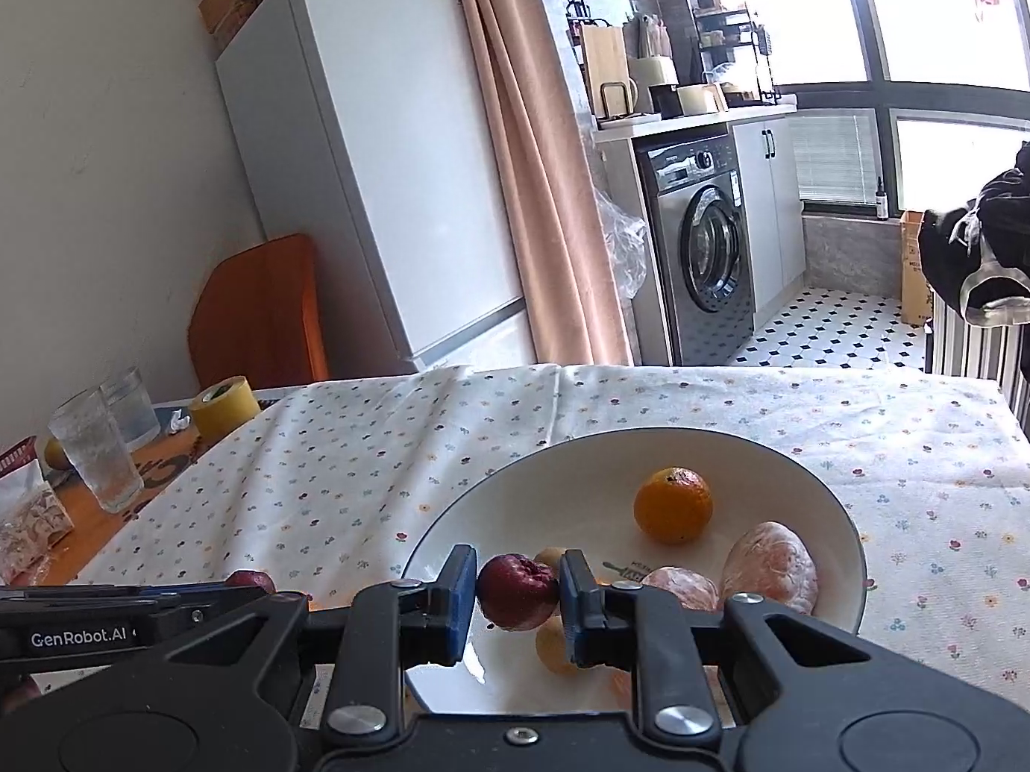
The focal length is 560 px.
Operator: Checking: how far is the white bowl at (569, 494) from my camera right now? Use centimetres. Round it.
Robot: Approximately 30 cm.
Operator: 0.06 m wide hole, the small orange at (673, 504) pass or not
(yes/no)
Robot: Yes
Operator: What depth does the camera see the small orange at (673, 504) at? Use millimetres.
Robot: About 262 mm.
